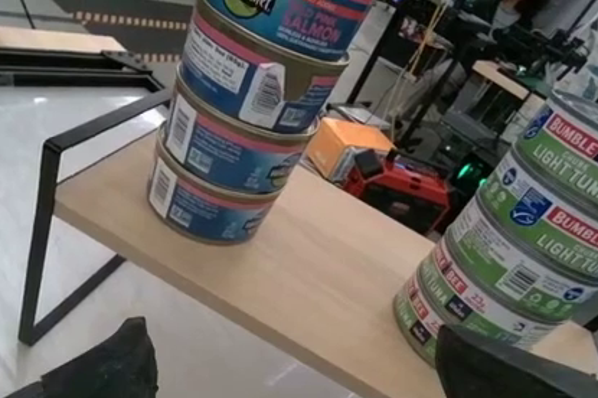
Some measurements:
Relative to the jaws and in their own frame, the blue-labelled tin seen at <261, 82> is 1 cm left, 6 cm up and 14 cm forward.
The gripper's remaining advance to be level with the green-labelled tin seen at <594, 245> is 12 cm.
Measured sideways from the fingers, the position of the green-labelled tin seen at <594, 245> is 15 cm right.
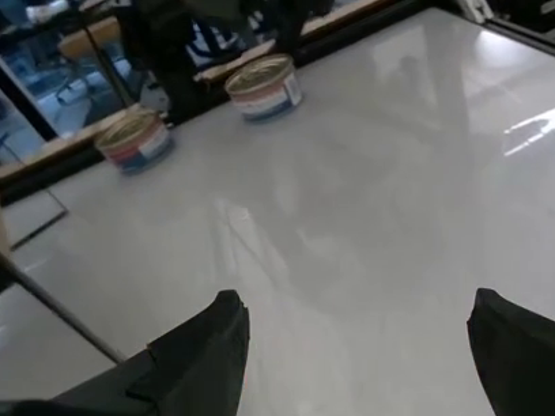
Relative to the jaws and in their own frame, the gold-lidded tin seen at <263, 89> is 7 cm left, 4 cm up and 42 cm forward.
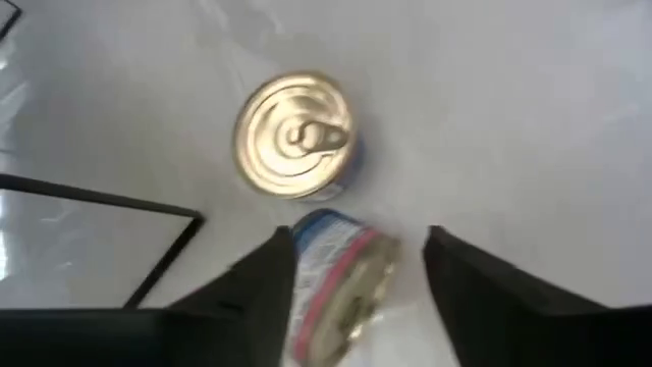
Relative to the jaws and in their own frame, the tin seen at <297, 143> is 3 cm left, 1 cm up and 11 cm forward.
